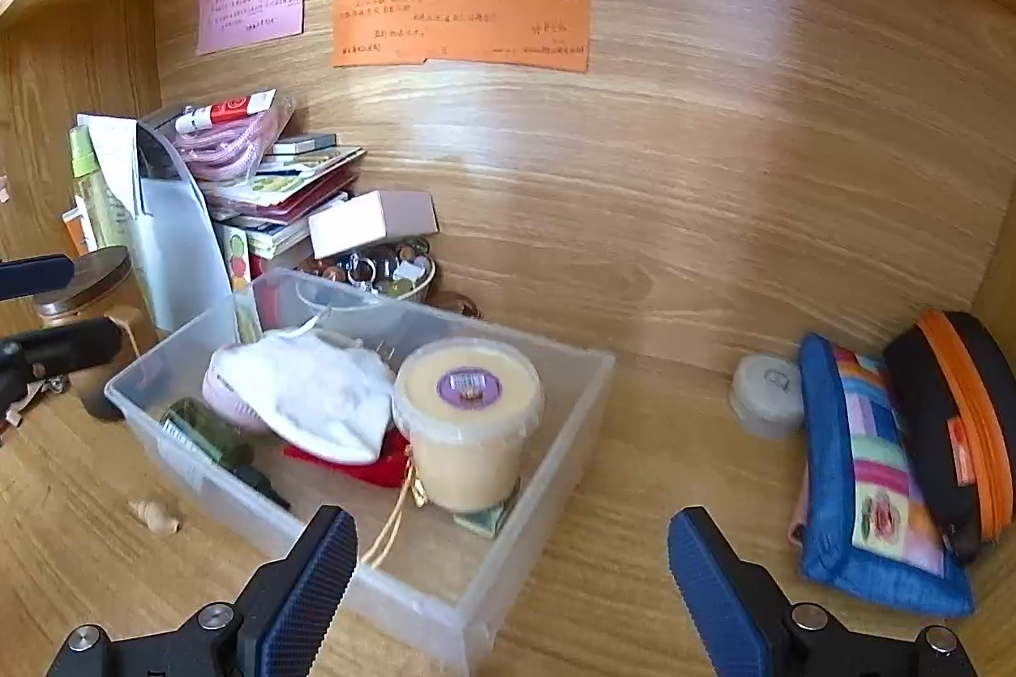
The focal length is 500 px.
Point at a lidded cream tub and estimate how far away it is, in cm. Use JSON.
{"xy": [467, 422], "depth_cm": 20.9}
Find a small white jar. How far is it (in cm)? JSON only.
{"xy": [765, 393], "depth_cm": 31.9}
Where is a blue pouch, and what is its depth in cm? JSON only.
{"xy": [875, 490], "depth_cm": 20.4}
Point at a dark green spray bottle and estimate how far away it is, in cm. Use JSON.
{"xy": [210, 430], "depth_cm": 25.0}
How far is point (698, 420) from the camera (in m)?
0.337
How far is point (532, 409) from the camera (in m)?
0.217
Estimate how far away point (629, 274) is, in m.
0.359
